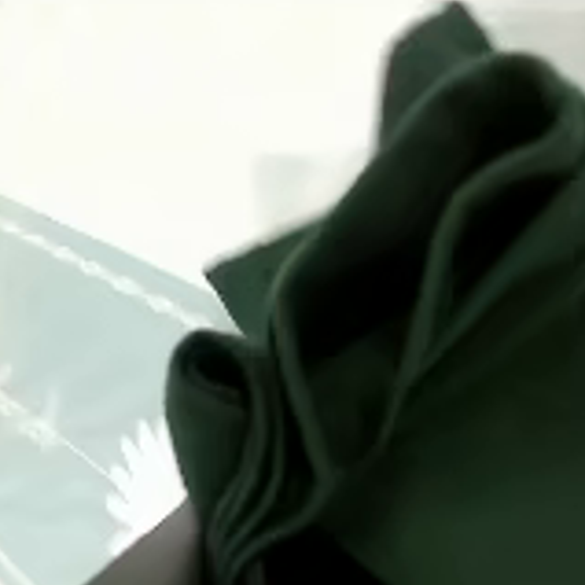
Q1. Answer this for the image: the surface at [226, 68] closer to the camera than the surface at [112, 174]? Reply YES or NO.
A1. YES

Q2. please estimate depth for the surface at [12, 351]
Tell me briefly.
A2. Estimated at 0.583 m.

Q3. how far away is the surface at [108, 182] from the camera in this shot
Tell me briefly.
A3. Estimated at 0.503 m.

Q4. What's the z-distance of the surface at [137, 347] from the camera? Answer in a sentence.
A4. The surface at [137, 347] sits about 0.483 m away.

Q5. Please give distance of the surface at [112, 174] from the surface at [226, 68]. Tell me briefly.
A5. Straight line: 0.109 m.

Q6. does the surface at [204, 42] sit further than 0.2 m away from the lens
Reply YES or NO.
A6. YES

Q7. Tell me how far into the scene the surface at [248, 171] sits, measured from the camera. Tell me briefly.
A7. Roughly 0.421 m.

